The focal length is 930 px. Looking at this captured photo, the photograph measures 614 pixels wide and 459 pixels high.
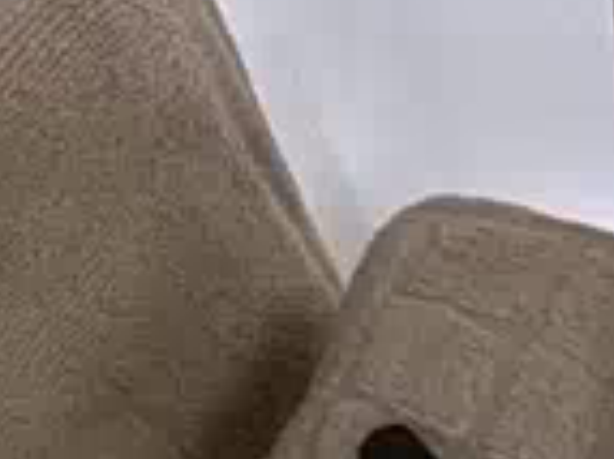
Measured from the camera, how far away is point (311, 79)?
12.26 inches

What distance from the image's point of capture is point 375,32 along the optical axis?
0.334m

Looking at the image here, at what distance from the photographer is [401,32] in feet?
1.136

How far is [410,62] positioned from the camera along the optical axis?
0.355 meters

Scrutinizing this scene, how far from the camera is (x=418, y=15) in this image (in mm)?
353

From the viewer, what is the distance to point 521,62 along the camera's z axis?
423 mm

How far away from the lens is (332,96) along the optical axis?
0.321 meters

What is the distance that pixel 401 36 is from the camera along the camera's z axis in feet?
1.139

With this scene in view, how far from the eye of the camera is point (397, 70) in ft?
1.146
